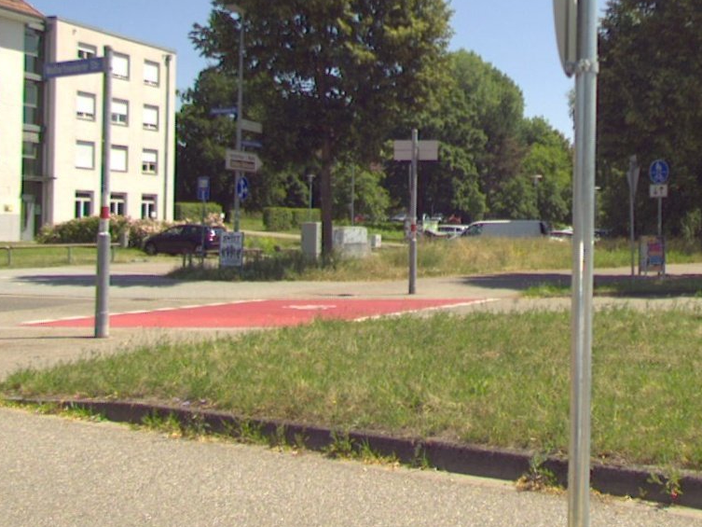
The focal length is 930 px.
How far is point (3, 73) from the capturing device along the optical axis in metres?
48.5

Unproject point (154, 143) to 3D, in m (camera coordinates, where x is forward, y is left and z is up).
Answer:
(59.48, 12.31, 7.44)

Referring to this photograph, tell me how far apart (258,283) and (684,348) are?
15238 millimetres

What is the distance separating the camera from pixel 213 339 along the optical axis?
11.4 metres

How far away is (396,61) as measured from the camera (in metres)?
25.9

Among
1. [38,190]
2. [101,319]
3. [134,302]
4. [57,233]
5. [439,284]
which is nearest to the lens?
[101,319]

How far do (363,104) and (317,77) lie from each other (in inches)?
58.9

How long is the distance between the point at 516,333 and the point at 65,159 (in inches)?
1794

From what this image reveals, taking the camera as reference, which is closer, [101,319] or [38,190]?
[101,319]

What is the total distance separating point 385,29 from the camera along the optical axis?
990 inches

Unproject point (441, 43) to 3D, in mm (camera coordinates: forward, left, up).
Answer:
(25901, -2574, 6052)

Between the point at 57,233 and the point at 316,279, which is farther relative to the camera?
the point at 57,233

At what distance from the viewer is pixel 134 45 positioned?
57442 mm

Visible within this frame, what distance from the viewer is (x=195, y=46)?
25.3 m

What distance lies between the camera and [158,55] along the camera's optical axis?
196 feet

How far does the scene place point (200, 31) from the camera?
82.8ft

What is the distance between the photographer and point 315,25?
2367 cm

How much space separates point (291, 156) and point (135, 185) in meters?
32.8

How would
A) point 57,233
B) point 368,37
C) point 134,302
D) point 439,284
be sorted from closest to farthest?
point 134,302 < point 439,284 < point 368,37 < point 57,233

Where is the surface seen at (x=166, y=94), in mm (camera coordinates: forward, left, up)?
(60387, 11788, 10566)

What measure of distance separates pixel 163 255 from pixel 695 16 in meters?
26.4

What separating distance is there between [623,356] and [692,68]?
16872 millimetres

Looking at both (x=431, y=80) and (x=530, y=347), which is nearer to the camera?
(x=530, y=347)
